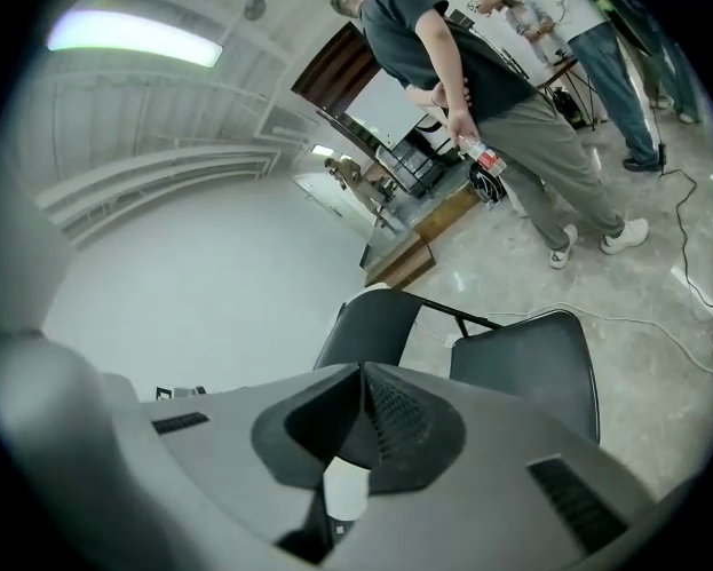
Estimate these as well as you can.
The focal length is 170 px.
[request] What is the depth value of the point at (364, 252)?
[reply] 3228 millimeters
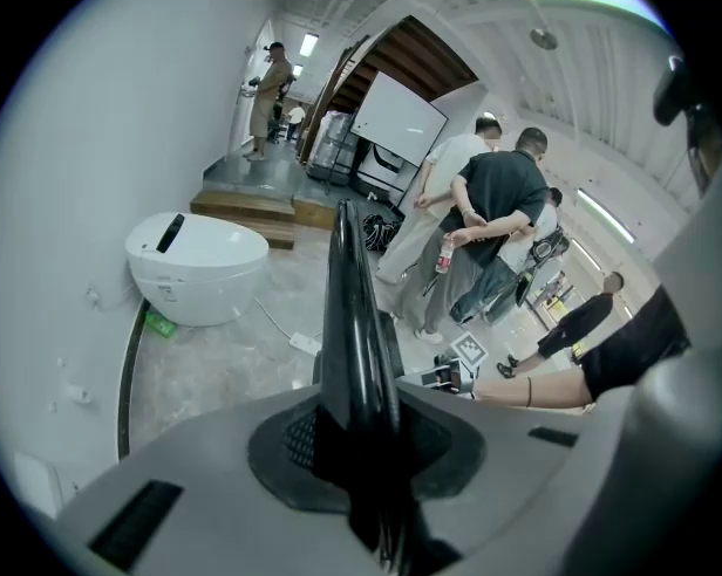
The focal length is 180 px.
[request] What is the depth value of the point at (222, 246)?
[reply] 697 millimeters
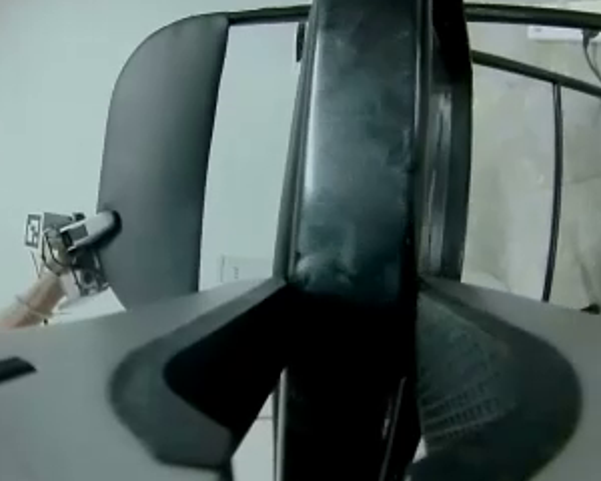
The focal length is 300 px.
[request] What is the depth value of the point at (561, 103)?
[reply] 507 millimeters
